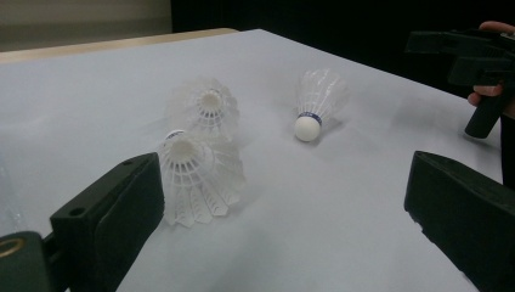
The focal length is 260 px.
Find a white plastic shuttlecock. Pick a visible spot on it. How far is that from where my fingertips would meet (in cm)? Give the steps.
Where the fingertips would meet: at (281, 161), depth: about 11.2 cm
White plastic shuttlecock: at (322, 94), depth: about 27.6 cm
Ahead = object depth - fingertip depth = 27.6 - 11.2 = 16.4 cm
Right of the fingertips: about 5.8 cm
Down from the fingertips: about -6.0 cm
Total distance = sqrt(ahead^2 + right^2 + down^2) = sqrt(16.4^2 + 5.8^2 + (-6.0)^2) = 18.4 cm
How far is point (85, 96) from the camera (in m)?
0.271
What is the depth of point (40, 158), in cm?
19.3
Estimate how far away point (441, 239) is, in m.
0.074
